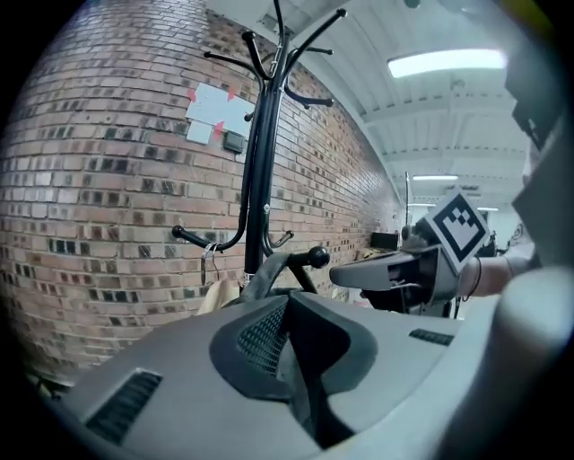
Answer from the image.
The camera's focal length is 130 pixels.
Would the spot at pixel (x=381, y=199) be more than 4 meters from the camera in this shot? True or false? False.
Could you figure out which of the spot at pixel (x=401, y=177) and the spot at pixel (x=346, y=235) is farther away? The spot at pixel (x=401, y=177).
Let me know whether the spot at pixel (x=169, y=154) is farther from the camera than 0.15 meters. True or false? True.
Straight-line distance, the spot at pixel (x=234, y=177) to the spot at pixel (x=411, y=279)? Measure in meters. About 0.65 meters.
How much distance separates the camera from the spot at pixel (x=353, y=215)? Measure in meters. About 1.39 meters.
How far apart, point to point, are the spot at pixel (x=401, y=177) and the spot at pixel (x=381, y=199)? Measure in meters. About 1.69 meters.
